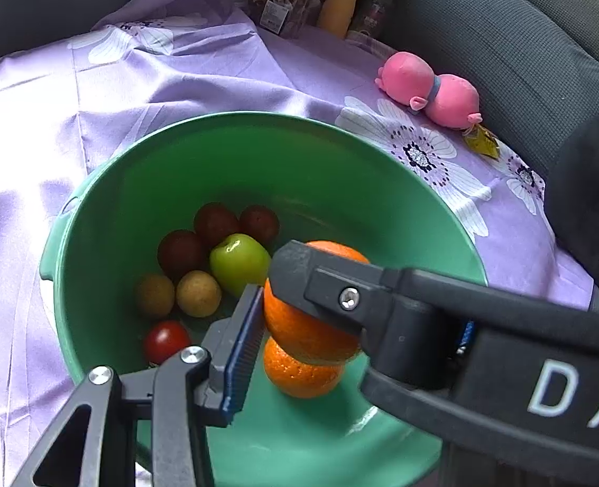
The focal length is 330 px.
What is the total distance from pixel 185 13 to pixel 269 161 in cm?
41.5

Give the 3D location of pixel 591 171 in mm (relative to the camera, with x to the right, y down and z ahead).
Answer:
(462, -104, 350)

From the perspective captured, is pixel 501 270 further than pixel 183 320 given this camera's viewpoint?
Yes

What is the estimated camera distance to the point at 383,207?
0.208m

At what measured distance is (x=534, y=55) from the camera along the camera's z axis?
1.410 ft

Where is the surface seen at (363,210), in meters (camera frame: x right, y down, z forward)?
(0.044, -0.022, 0.217)

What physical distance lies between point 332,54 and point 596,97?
0.526 metres

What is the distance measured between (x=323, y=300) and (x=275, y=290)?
22 millimetres

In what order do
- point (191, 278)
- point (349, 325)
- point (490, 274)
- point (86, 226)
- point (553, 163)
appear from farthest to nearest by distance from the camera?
point (553, 163) → point (490, 274) → point (191, 278) → point (86, 226) → point (349, 325)

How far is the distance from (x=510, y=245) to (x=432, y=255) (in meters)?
0.225

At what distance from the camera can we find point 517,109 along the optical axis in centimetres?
46.8

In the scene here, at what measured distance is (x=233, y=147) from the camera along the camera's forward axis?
7.46 inches

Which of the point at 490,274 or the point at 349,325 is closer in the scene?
the point at 349,325

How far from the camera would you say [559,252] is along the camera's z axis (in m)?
0.426

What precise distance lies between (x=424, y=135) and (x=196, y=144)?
34.4cm

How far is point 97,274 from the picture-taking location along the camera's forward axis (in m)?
0.127

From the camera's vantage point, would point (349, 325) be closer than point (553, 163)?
Yes

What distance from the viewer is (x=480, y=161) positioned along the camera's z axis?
0.453m

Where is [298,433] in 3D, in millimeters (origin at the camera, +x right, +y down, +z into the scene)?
(-3, 105, 156)

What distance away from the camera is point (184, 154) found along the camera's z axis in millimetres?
172

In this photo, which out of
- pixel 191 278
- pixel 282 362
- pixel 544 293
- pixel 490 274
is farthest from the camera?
pixel 544 293

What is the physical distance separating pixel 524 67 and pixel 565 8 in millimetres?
274

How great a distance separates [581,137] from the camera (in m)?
0.352
